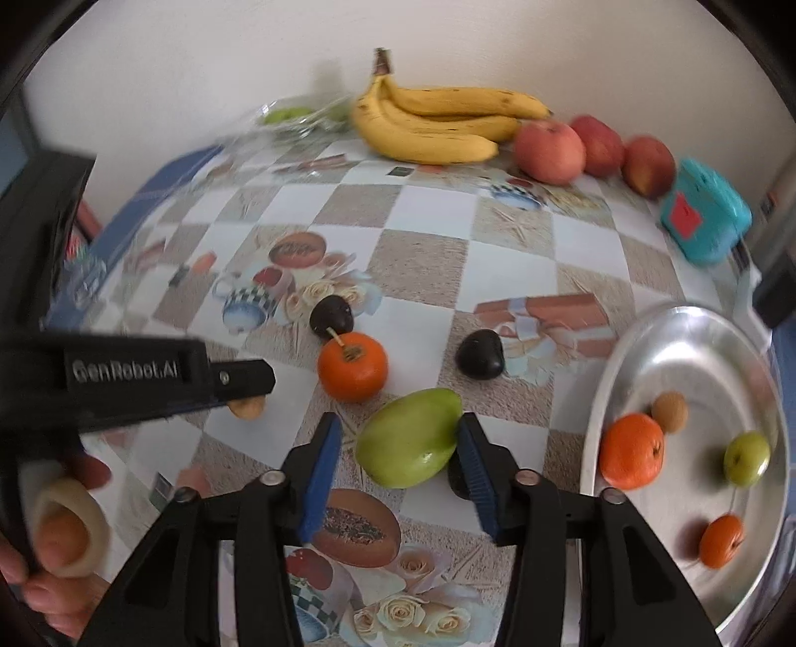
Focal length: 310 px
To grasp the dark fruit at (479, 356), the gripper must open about 2.5 cm.
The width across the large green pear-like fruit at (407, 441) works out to 4.7 cm.
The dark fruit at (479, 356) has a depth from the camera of 14.7 cm.
